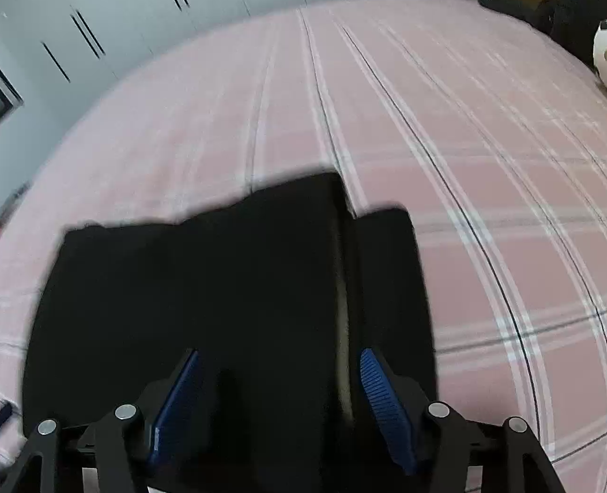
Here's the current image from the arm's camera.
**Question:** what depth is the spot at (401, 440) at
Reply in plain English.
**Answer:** It's roughly 65 mm from the lens.

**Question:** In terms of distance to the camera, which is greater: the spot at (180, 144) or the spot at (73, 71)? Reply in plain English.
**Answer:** The spot at (73, 71) is more distant.

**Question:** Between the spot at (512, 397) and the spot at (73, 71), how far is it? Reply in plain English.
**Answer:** They're about 3077 mm apart.

